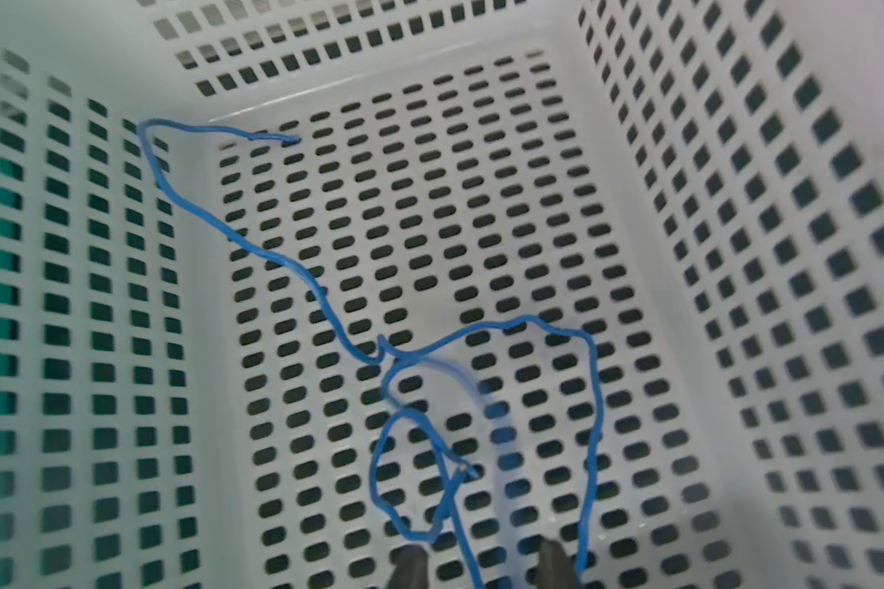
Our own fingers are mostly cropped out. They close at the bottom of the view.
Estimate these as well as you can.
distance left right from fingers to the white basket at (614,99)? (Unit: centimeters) 6.1 centimetres right
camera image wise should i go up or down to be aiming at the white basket up
